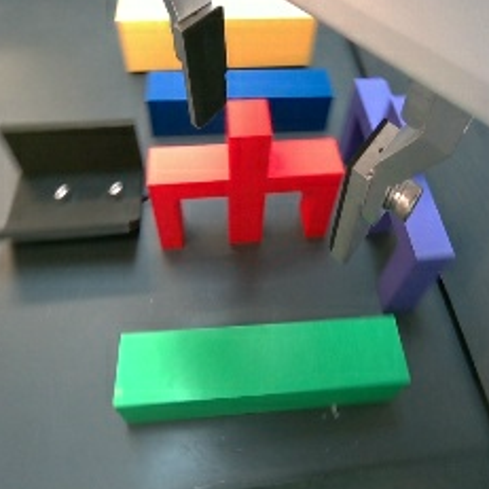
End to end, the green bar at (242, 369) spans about 196 mm.
